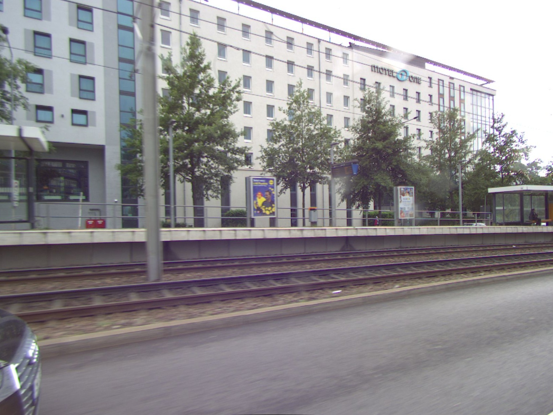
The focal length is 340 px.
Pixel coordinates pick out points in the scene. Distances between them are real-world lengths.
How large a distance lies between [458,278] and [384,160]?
28.5 m

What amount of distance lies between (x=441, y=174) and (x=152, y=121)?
3845 centimetres

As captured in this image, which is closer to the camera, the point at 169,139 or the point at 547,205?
the point at 169,139

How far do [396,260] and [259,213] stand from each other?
23.2 feet

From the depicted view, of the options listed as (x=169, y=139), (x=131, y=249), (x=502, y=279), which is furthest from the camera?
(x=169, y=139)

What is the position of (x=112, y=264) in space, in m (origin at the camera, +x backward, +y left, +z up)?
(-10.23, 4.93, -1.64)

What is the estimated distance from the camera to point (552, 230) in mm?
25543

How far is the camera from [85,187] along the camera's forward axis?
101 feet

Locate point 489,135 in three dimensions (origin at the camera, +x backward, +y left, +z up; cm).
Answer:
(-4550, -2835, 920)

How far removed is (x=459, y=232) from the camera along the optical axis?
20532 millimetres

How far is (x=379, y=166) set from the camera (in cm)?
3368

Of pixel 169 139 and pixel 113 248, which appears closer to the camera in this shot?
pixel 113 248

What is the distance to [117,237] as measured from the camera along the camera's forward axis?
1093 cm

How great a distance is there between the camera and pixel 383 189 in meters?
31.8

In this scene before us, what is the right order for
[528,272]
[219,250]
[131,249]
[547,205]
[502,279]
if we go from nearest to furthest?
[502,279], [528,272], [131,249], [219,250], [547,205]

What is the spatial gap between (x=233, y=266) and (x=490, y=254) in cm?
1038

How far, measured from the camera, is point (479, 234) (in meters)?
21.4

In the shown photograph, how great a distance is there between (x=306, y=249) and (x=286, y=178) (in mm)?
14618

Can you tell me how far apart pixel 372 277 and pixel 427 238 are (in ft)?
40.4

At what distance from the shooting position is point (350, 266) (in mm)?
10147

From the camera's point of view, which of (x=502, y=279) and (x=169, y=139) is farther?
(x=169, y=139)

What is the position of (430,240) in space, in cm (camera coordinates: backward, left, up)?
(-1925, -868, -180)

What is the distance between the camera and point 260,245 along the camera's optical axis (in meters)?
14.2
